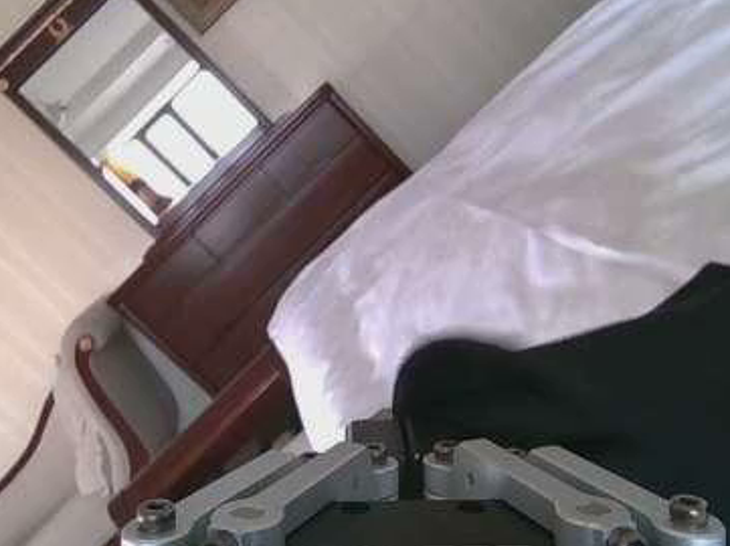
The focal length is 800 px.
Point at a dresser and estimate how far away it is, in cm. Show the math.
Location: (225, 253)
Opposite edges: (164, 353), (367, 127)
Size in the image = √((367 - 164)² + (353 - 127)²) = 304 px
Actual size ≈ 112.5 cm
Distance = focal length × actual size / size in the image = 800 × 112.5 / 304 = 296.1 cm
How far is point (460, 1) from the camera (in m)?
3.423
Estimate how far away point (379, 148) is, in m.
2.986
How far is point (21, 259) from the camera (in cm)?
329.0
